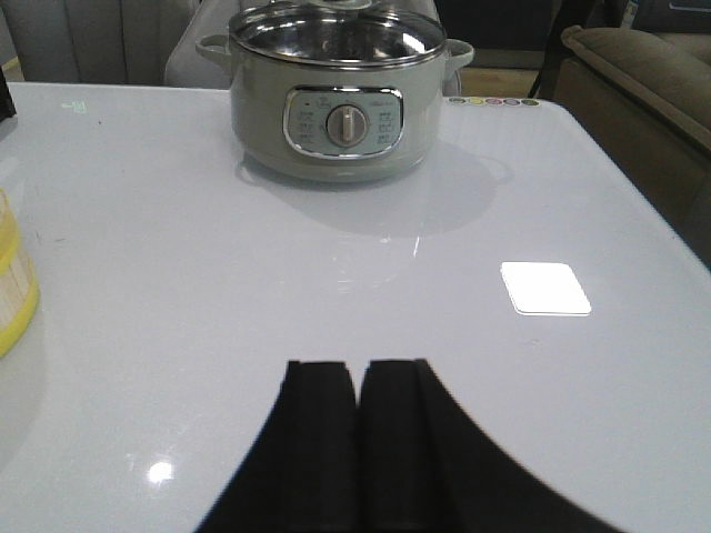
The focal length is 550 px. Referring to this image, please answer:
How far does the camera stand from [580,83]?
1.514 meters

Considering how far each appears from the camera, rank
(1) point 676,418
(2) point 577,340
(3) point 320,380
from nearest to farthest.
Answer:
(3) point 320,380, (1) point 676,418, (2) point 577,340

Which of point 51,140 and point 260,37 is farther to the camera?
point 51,140

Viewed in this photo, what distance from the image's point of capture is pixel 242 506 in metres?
0.072

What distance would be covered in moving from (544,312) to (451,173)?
0.805 ft

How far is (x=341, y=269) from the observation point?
487mm

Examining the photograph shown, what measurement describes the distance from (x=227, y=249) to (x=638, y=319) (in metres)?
0.360

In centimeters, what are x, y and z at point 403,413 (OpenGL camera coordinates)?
(0.9, -2.9, -9.9)

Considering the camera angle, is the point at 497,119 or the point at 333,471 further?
the point at 497,119

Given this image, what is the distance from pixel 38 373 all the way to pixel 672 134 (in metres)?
1.216

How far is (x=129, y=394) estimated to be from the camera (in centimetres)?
37.1

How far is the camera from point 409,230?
54.5cm

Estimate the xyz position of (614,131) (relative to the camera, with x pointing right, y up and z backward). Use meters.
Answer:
(0.643, 0.299, -1.350)

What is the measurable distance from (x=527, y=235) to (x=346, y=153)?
0.199m

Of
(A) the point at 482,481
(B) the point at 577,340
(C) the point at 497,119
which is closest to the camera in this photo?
(A) the point at 482,481

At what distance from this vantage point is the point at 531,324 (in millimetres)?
440

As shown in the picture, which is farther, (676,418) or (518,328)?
(518,328)

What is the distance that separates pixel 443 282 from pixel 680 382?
0.621ft

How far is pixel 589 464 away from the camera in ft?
1.135

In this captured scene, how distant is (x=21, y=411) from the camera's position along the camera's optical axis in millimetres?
356

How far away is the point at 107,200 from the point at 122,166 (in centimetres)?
7.4

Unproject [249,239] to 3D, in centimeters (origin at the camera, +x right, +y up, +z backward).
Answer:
(-9.8, 1.4, -52.1)

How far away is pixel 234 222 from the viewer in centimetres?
54.2
